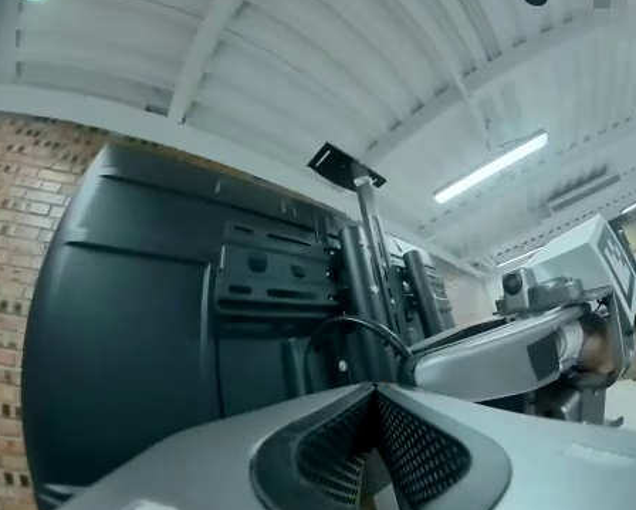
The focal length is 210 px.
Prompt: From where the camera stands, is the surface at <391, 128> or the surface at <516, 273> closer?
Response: surface at <516, 273>

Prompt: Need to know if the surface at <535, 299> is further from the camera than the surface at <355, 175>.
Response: No.

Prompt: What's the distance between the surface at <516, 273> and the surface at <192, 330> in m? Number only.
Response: 0.384

